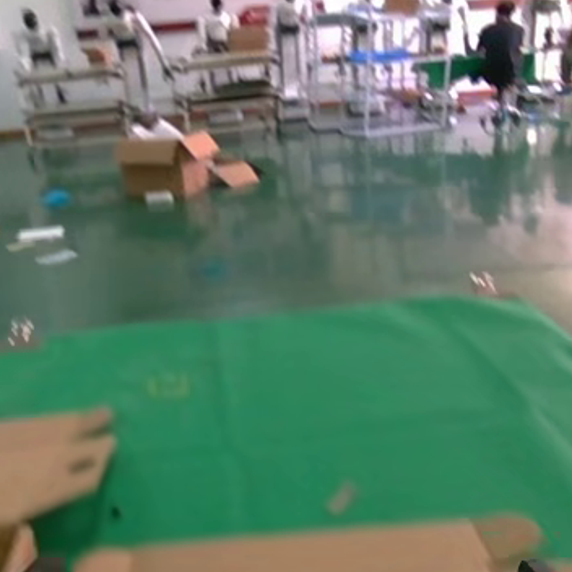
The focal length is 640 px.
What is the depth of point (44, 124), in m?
6.35
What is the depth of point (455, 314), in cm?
76.6
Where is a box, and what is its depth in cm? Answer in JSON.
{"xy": [156, 166], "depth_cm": 433.0}
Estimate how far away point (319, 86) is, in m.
6.50
